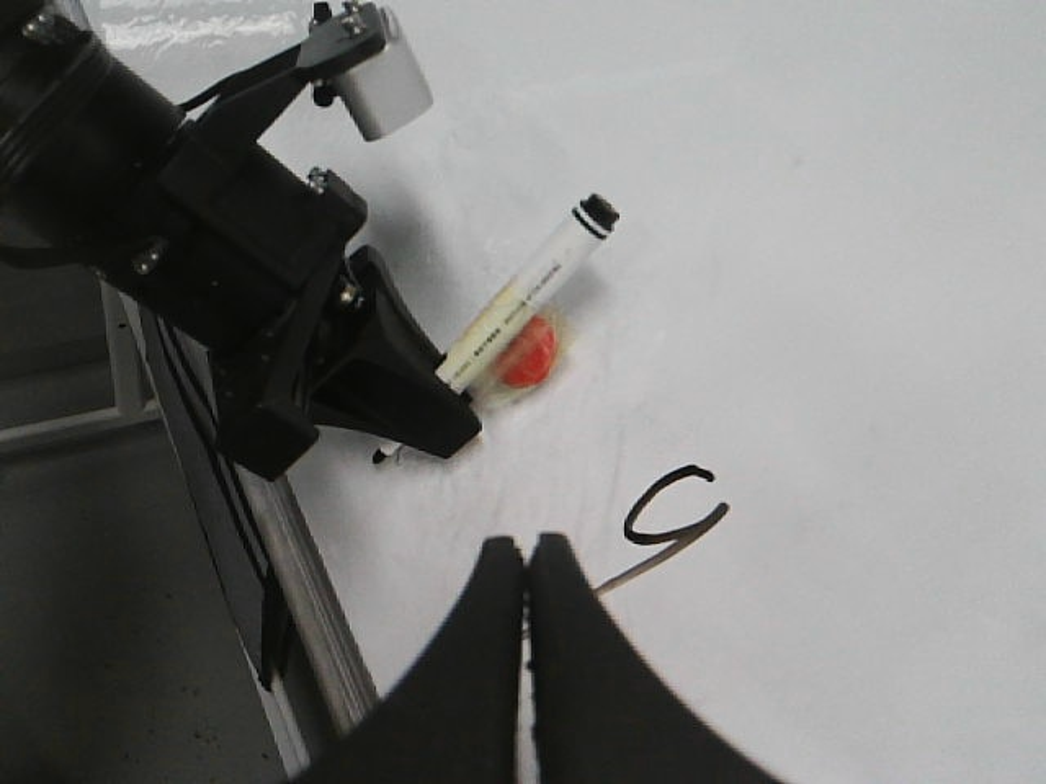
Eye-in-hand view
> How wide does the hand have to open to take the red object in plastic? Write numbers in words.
Two centimetres.
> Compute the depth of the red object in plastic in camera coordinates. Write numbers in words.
Thirty-two centimetres.
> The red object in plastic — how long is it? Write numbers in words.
Three centimetres.
